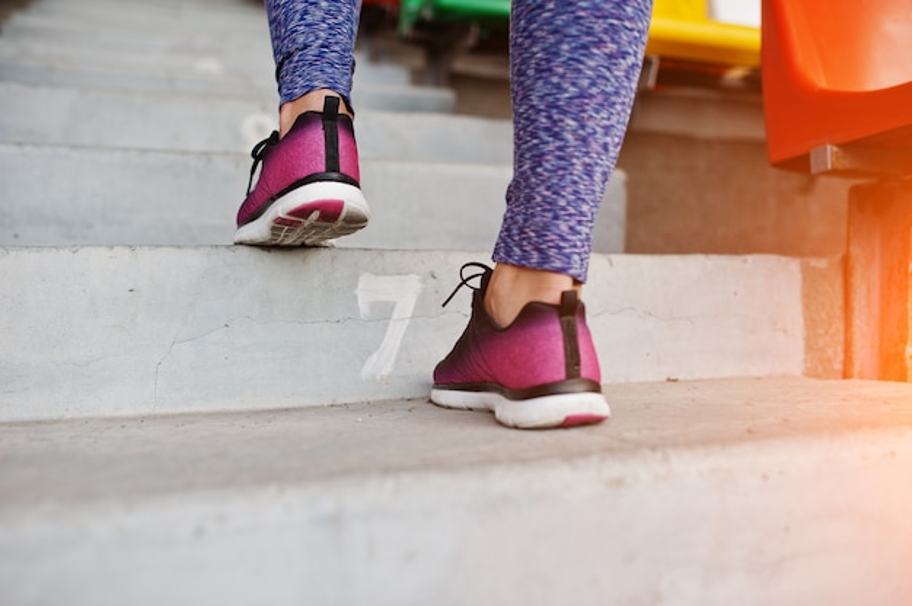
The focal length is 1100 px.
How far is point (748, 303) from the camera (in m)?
1.326
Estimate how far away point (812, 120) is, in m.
1.226
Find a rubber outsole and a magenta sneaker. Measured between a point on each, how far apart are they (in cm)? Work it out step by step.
Rubber outsole: pixel (529, 408), depth: about 94.2 cm
Magenta sneaker: pixel (525, 366), depth: about 95.5 cm
Offset in the image plane: about 3.5 cm
Depth offset = 95.5 - 94.2 = 1.3 cm
Straight-line distance = sqrt(offset in the image plane^2 + depth offset^2) = sqrt(3.5^2 + 1.3^2) = 3.7 cm
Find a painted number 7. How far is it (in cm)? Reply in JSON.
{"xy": [396, 322], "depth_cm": 117.3}
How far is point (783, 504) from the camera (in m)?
0.884
